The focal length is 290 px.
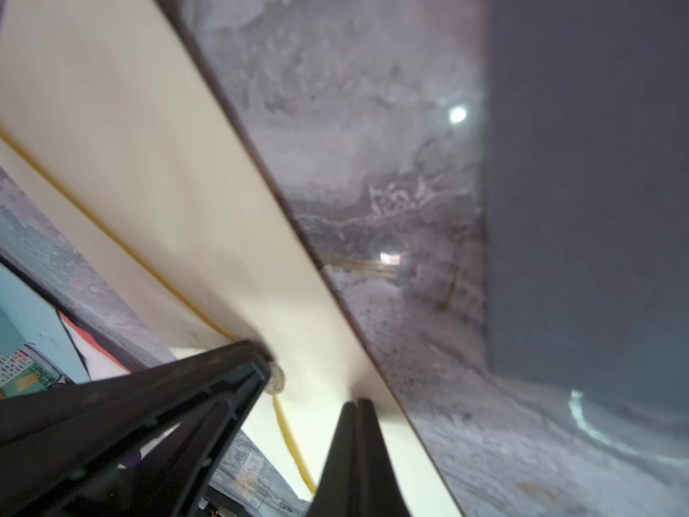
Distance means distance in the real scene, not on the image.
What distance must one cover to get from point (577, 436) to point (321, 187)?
7.7cm

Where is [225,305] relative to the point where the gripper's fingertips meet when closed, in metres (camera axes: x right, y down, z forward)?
(-0.044, -0.034, 0.005)

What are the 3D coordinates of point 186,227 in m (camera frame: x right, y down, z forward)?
(-0.045, -0.009, 0.085)

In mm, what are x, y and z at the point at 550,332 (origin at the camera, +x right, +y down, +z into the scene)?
(39, 13, 53)

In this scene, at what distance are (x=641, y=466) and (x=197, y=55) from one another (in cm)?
12.0

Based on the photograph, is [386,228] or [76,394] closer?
[386,228]

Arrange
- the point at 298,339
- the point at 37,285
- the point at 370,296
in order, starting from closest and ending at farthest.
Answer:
the point at 370,296
the point at 298,339
the point at 37,285

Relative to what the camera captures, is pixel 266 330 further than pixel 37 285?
No

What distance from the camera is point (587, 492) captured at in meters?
0.074

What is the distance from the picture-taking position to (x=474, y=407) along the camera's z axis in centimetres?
7.5

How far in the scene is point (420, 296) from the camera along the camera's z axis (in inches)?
2.44

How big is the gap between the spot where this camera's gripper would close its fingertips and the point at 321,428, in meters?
0.036

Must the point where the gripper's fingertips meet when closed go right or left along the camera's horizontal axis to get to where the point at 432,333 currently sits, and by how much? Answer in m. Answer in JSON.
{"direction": "right", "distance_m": 0.017}

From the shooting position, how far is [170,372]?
0.089 meters

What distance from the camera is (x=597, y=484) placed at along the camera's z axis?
0.230ft

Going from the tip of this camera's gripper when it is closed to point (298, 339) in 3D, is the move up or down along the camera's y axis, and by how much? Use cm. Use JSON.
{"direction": "up", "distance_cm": 2.5}

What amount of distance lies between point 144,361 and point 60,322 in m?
0.080

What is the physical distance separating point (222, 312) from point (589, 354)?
0.337 ft

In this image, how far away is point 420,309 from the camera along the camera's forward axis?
64 mm

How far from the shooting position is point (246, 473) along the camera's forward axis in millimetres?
246

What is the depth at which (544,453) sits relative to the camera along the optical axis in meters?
0.073

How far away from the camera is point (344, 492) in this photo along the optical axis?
0.062 m

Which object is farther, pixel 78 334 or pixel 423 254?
pixel 78 334

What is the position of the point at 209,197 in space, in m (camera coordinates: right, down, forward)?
(-0.033, -0.014, 0.073)

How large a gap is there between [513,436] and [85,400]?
0.375 feet

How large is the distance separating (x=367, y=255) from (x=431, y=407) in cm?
4.9

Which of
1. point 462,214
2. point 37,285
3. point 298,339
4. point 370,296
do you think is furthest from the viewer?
point 37,285
